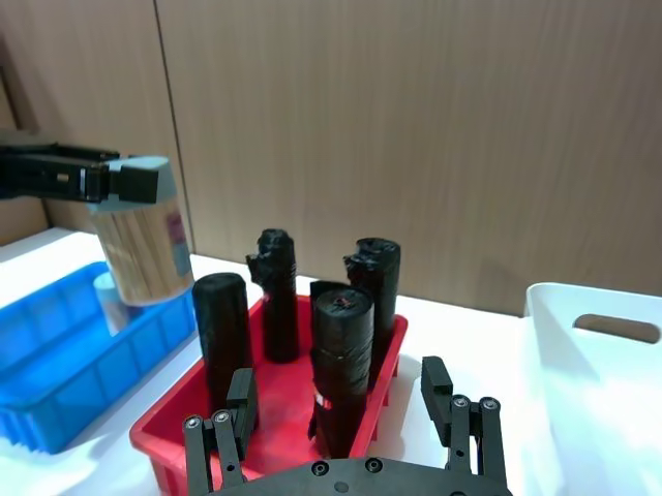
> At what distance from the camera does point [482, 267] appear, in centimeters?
57.0 centimeters
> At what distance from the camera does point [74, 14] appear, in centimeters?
65.8 centimeters
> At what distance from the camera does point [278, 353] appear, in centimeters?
48.0 centimeters
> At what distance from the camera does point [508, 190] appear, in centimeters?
51.7 centimeters
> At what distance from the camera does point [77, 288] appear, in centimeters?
54.8 centimeters
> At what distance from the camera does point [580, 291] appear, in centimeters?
41.9 centimeters
